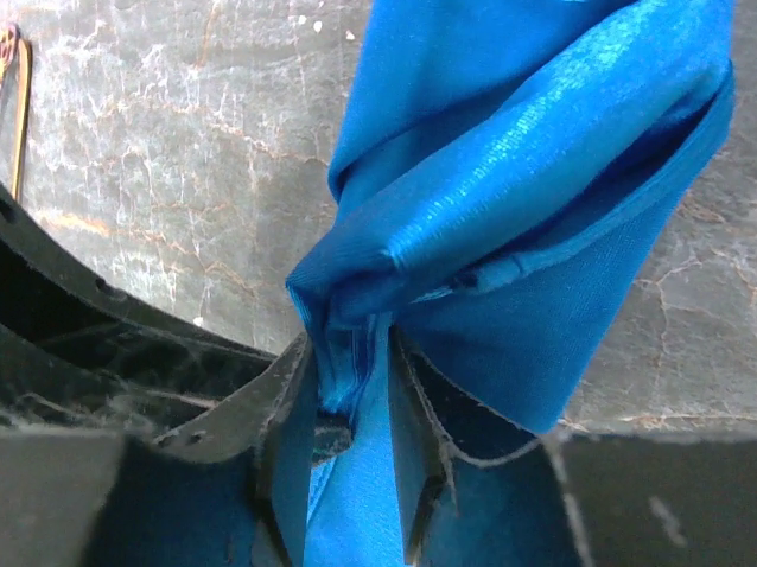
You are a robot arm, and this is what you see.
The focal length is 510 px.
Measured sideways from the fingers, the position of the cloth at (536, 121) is 3.6 cm to the right.
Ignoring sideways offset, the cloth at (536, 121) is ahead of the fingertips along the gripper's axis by 0.5 cm.
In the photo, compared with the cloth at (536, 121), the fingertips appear lower.
